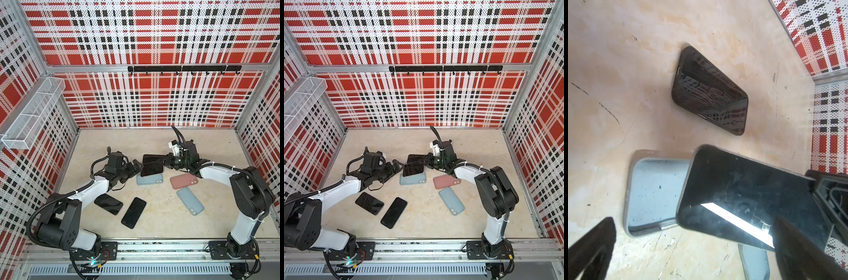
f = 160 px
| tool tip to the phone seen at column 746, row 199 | 6.2 cm |
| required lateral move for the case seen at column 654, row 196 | left |
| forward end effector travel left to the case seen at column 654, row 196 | 7.2 cm |
